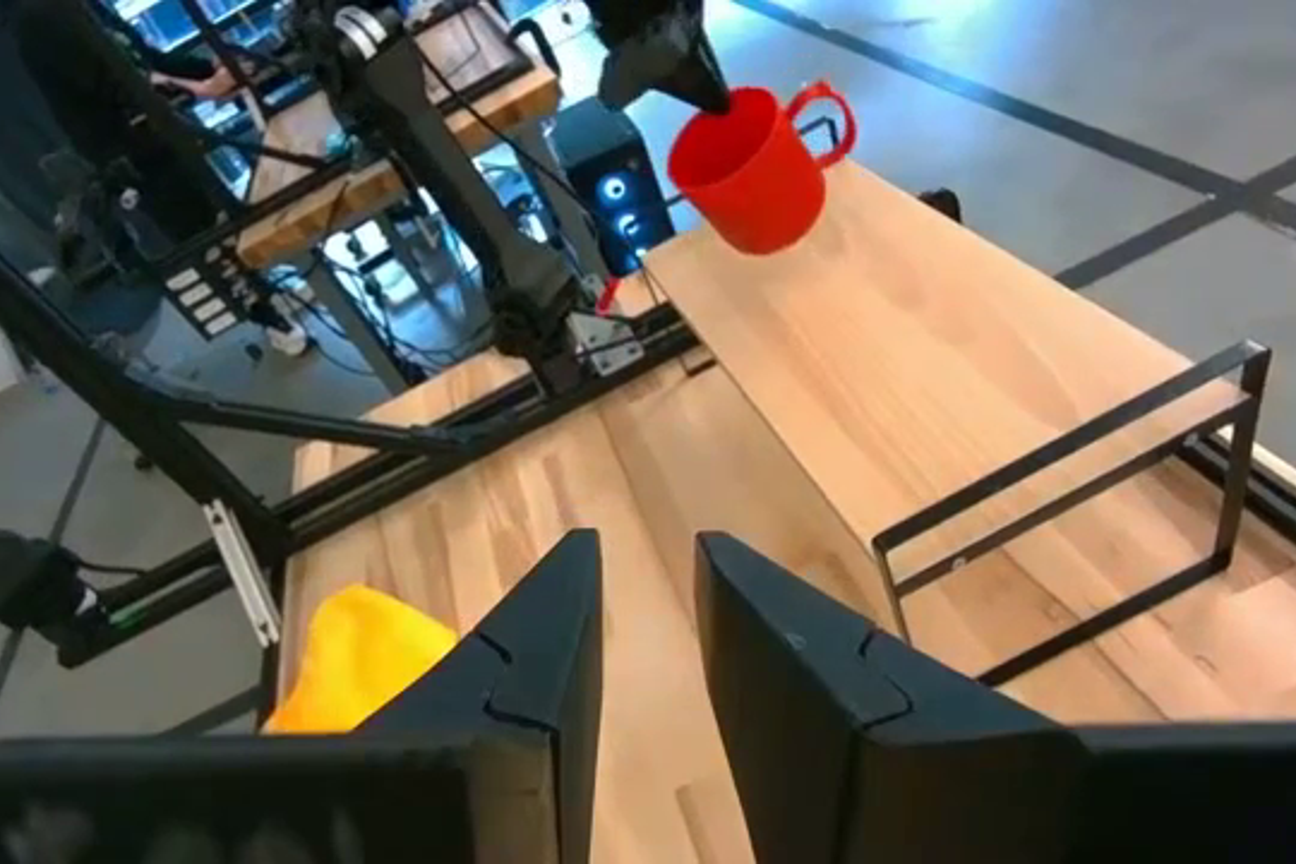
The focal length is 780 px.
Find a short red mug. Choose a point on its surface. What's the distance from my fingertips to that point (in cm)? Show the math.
Where the fingertips would meet: pixel (667, 562), depth ~ 10.9 cm
Short red mug: pixel (747, 171), depth ~ 51.3 cm
Ahead = object depth - fingertip depth = 51.3 - 10.9 = 40.4 cm
Right of the fingertips ~ 9.2 cm
Down from the fingertips ~ -18.8 cm
Straight-line distance = sqrt(ahead**2 + right**2 + down**2) = sqrt(40.4**2 + 9.2**2 + (-18.8)**2) = 45.5 cm
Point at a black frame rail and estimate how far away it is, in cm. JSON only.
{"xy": [1249, 356], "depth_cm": 36.2}
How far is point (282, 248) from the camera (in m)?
1.681
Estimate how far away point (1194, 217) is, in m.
1.861
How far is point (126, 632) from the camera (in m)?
0.857
